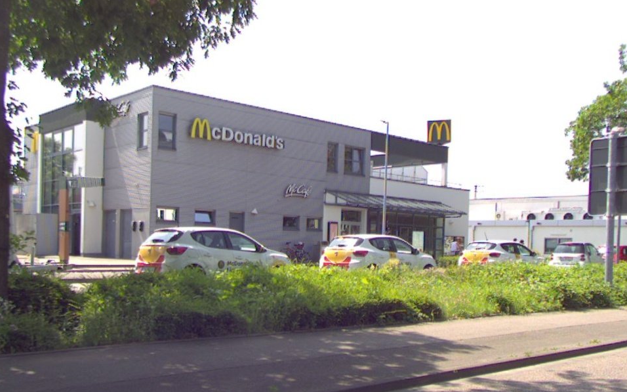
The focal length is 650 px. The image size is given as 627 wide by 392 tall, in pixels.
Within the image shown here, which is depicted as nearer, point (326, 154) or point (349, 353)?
point (349, 353)

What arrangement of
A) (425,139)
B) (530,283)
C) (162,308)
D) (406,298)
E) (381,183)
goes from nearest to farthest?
(162,308), (406,298), (530,283), (381,183), (425,139)

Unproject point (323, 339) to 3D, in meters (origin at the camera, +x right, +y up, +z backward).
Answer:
(0.14, -2.10, -9.87)

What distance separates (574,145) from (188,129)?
21.3 m

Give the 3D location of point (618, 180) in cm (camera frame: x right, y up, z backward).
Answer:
(906, 41, -2051)

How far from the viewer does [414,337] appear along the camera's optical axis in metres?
10.6

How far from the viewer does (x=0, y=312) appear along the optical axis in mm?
8296

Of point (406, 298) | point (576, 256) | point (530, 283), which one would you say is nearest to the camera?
point (406, 298)

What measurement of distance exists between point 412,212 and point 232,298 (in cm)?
3227

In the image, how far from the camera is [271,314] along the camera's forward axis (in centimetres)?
1052

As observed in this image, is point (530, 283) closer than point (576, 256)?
Yes

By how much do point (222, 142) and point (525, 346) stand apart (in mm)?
23490

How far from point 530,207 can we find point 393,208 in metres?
41.6

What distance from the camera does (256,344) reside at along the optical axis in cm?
909

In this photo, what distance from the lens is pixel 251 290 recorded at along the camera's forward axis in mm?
11435

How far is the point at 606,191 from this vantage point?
2104 centimetres

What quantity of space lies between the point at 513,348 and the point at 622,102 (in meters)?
24.7

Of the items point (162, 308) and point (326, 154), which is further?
point (326, 154)

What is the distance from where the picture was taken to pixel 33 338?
25.9 feet

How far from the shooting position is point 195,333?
9.26 m

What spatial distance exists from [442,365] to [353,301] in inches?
136

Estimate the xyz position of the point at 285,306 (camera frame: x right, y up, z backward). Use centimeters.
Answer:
(-47, -177, -1067)

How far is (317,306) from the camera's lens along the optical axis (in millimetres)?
11139
